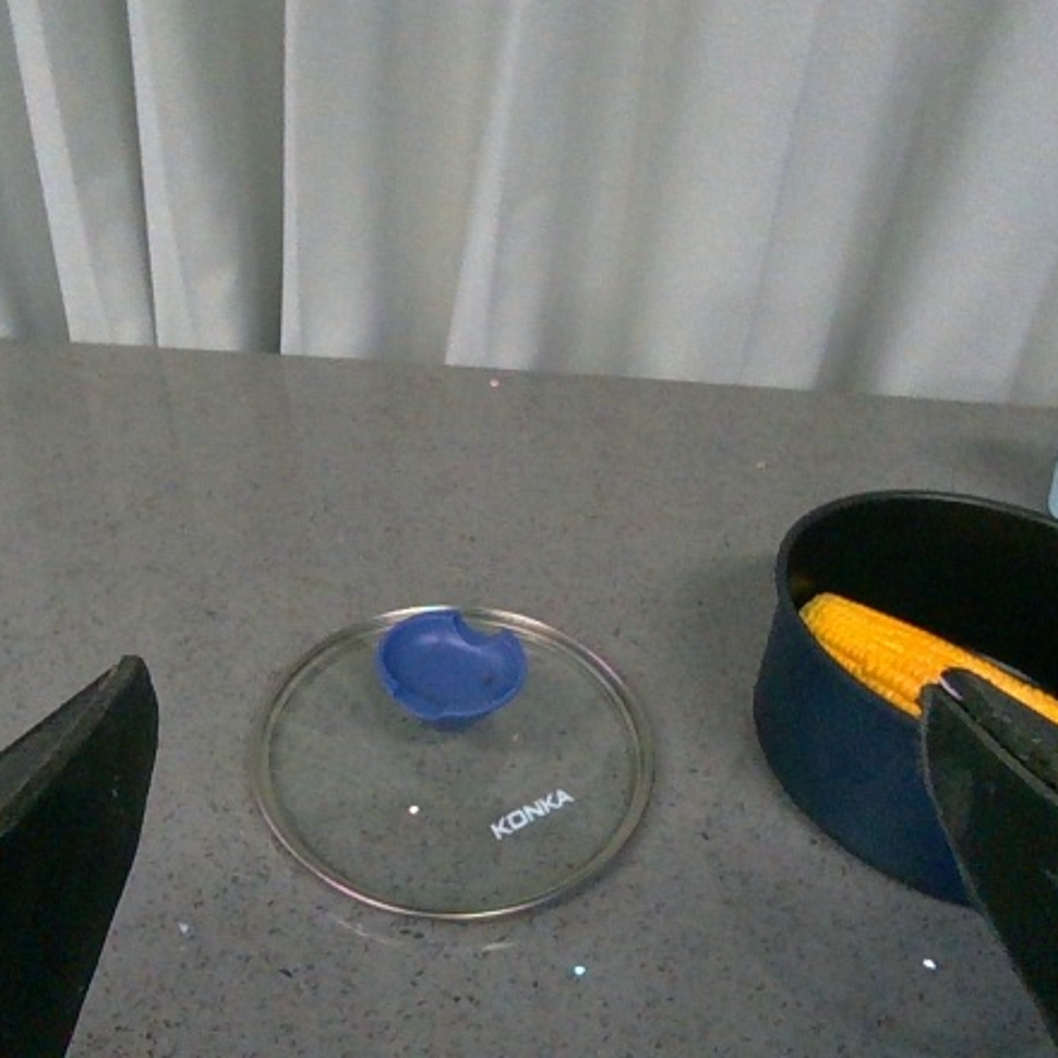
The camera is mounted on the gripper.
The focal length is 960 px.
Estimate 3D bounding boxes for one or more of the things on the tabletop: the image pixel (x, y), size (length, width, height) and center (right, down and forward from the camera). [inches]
- glass pot lid: [430, 761], [6.6, 6.1, 2.0], [-1.2, 2.9, 15.8] in

